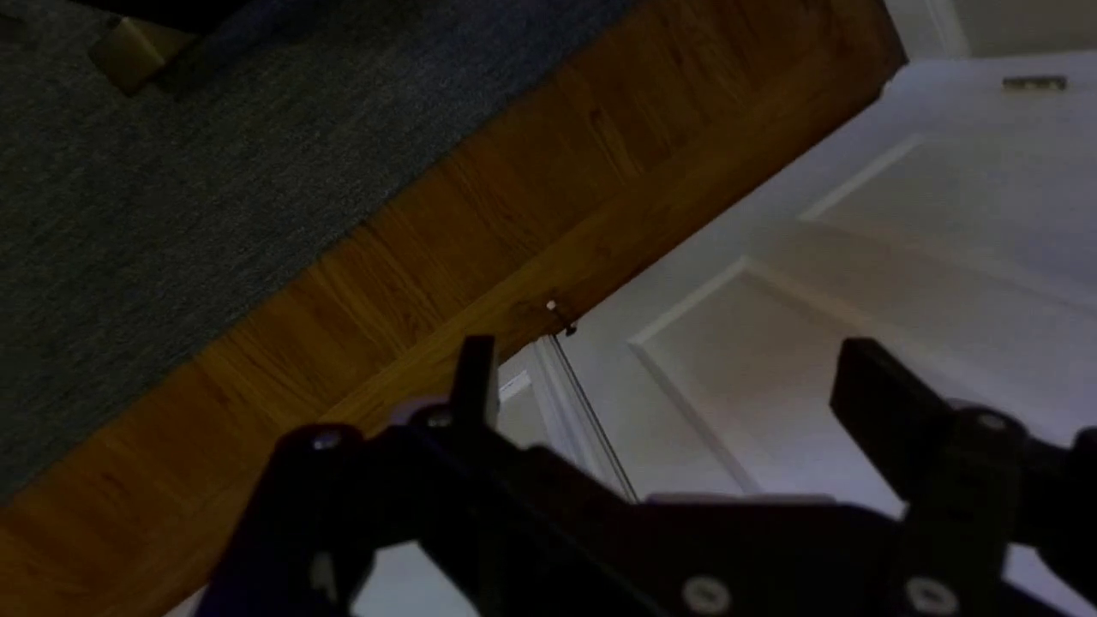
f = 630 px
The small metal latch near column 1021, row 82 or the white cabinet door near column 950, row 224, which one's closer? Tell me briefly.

Going with the white cabinet door.

